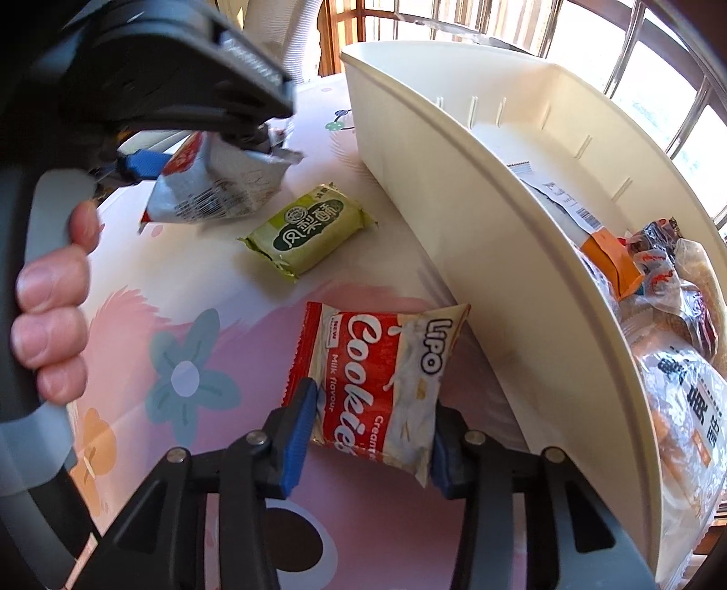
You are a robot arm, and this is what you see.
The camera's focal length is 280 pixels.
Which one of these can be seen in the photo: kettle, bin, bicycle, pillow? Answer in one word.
Bin
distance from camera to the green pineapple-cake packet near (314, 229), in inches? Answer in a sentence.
The camera's distance to the green pineapple-cake packet near (314, 229) comes out to 5.7 in.
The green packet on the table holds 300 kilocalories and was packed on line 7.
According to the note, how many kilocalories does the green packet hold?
The green packet holds 300 kilocalories.
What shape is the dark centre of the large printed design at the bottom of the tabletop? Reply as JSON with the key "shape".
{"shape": "round"}
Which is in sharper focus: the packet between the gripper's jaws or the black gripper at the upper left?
The packet between the jaws is in sharper focus.
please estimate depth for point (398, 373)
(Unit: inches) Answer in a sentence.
The estimated depth of point (398, 373) from the camera is 3.8 in.
